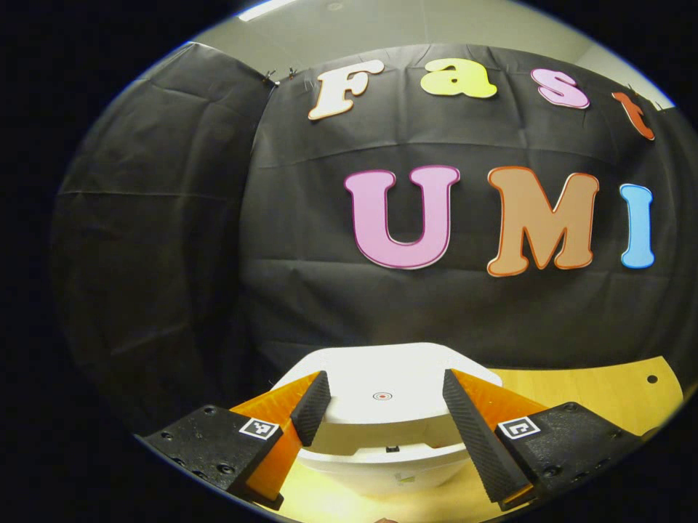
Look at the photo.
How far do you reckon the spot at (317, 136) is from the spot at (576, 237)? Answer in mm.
about 817 mm
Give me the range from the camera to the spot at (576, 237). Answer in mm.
about 349 mm
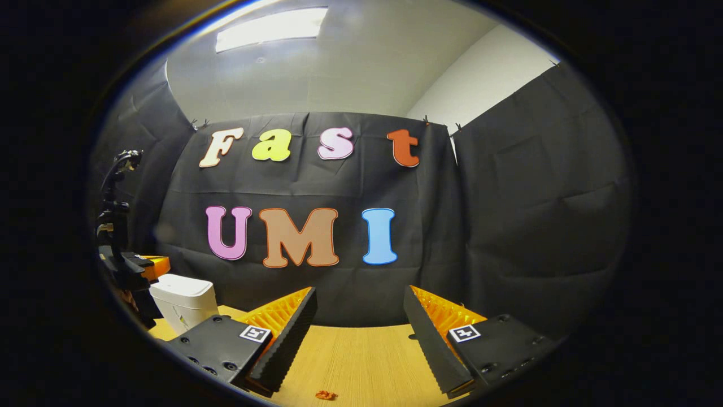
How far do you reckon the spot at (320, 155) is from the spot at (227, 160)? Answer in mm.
about 546 mm
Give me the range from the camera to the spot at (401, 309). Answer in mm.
about 738 mm
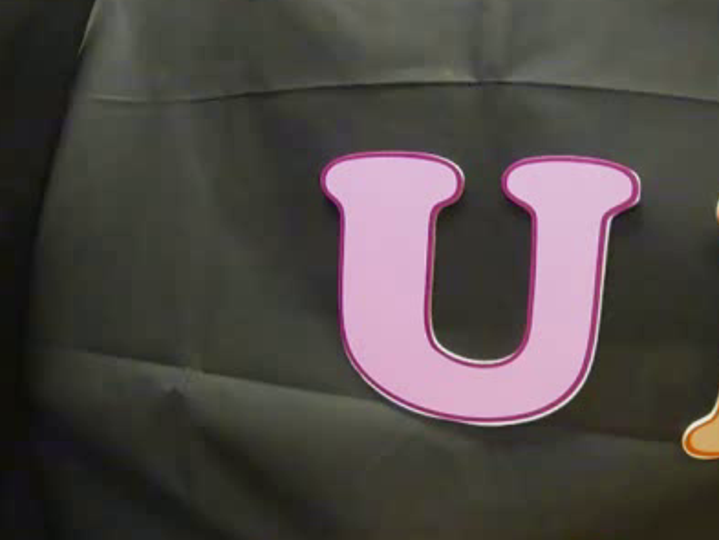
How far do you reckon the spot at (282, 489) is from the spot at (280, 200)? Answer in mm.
about 373 mm
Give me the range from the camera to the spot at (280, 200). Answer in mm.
about 614 mm
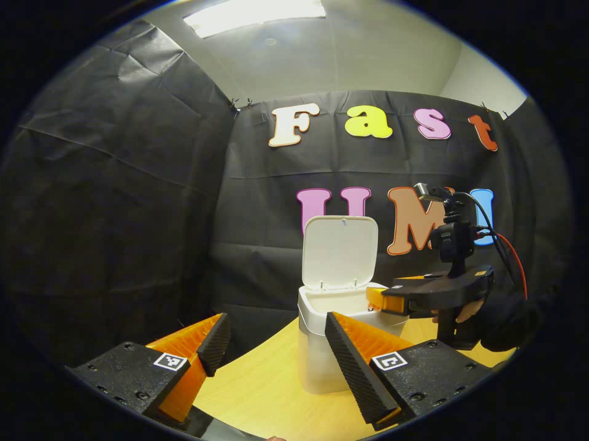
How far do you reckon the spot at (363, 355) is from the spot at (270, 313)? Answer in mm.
about 849 mm
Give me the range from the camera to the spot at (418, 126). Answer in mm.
about 683 mm
